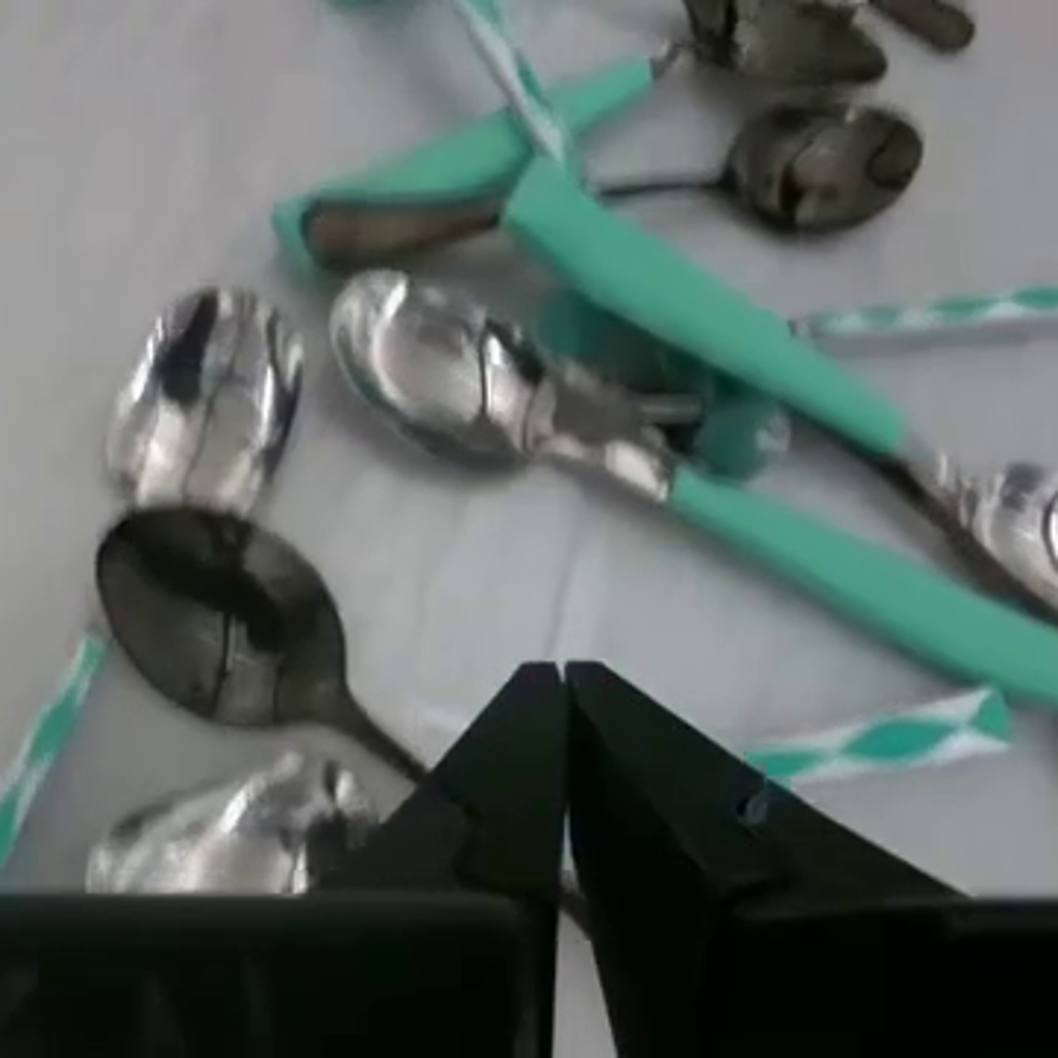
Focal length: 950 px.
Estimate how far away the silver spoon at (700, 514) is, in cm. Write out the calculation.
Real span ≈ 18.3 cm
Endpoints: (334, 310), (1029, 698)
Span in the image = √((1029 − 334)² + (698 − 310)²) = 796 px
Distance from the camera = focal length × real span ÷ span in the image = 950 × 18.3 ÷ 796 = 21.8 cm
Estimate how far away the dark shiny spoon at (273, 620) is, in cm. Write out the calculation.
Real span ≈ 3.7 cm
Endpoints: (243, 725), (294, 550)
Span in the image = √((294 − 243)² + (725 − 550)²) = 182 px
Distance from the camera = focal length × real span ÷ span in the image = 950 × 3.7 ÷ 182 = 19.3 cm
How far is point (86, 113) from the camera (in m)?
0.225
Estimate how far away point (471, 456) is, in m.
0.213
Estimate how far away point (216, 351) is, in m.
0.195
